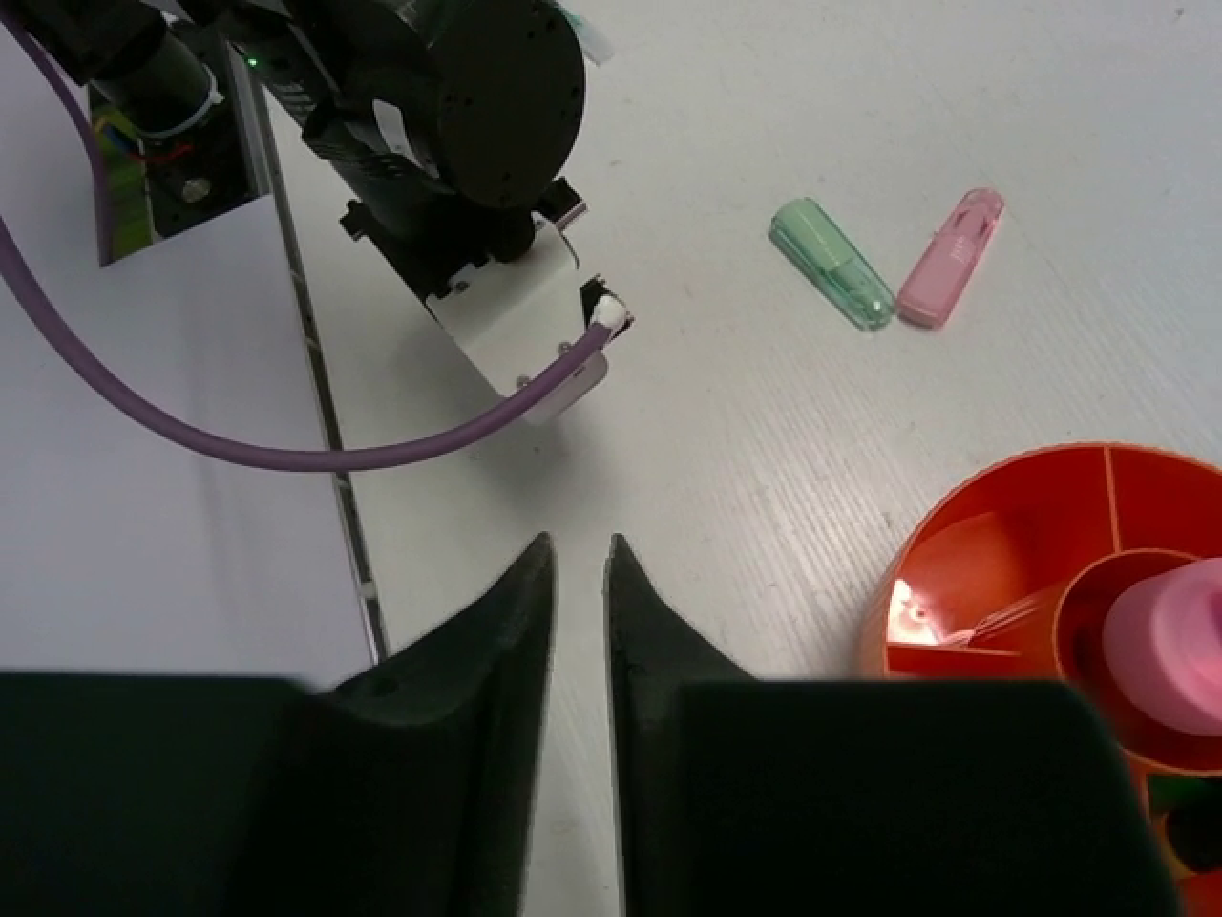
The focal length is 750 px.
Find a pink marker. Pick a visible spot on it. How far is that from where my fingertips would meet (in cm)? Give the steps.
Where the fingertips would meet: at (579, 553), depth: about 14.9 cm
Pink marker: at (927, 300), depth: about 37.5 cm
Ahead = object depth - fingertip depth = 37.5 - 14.9 = 22.6 cm
Right of the fingertips: about 16.5 cm
Down from the fingertips: about -10.1 cm
Straight-line distance = sqrt(ahead^2 + right^2 + down^2) = sqrt(22.6^2 + 16.5^2 + (-10.1)^2) = 29.7 cm
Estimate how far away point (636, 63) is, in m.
0.48
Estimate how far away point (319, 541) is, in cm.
39.5
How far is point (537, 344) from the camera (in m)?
0.28
